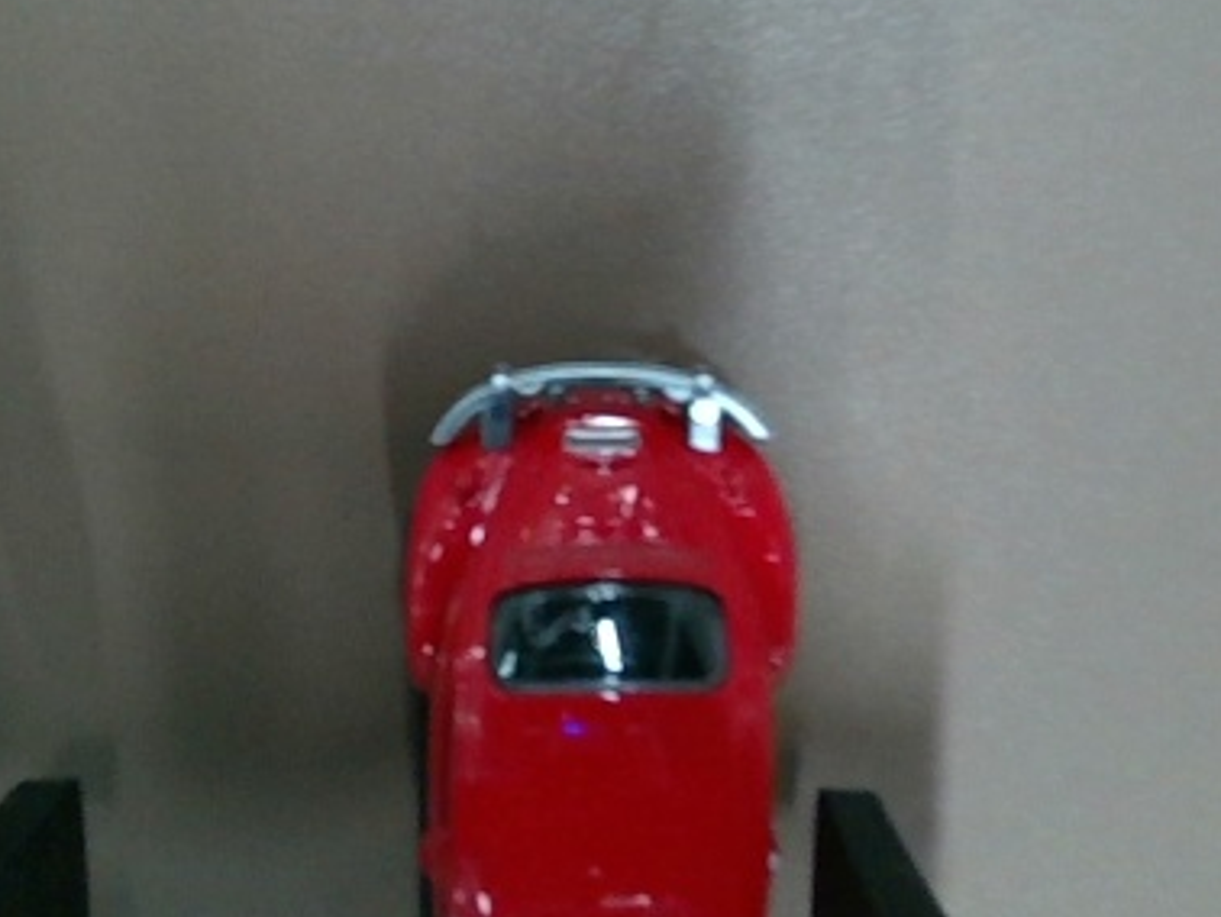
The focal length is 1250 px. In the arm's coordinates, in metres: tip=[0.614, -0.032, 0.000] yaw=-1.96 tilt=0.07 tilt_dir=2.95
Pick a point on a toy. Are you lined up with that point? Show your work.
Toy: pixel (595, 783)
Spot straight below the gripper: (461, 821)
Gap right in the picture ≈ 0.016 m
Gap up in the picture ≈ 0.025 m
Picture right, in the arm's axes = (cos(yaw), sin(yaw)) = (cos(-1.96), sin(-1.96)) = (-0.379, -0.925)
Picture up, in the arm's axes = (-sin(yaw), cos(yaw)) = (0.925, -0.379)
Move = gap right × picture right + gap up × picture up = 0.016 × (-0.379, -0.925) + 0.025 × (0.925, -0.379) = (0.017, -0.024) m
Target = tip + move = (0.614, -0.032) + (0.017, -0.024) = (0.631, -0.056) m
Distance to move = √(0.017² + (-0.024)²) = 0.029 m
Lined up (within 0.02 m)? 0.029 ≥ 0.02, so no
